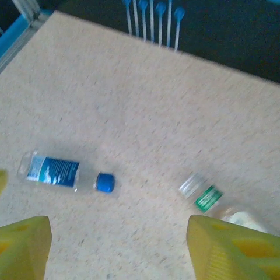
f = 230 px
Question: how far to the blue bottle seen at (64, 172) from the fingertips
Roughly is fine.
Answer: Approx. 27 centimeters

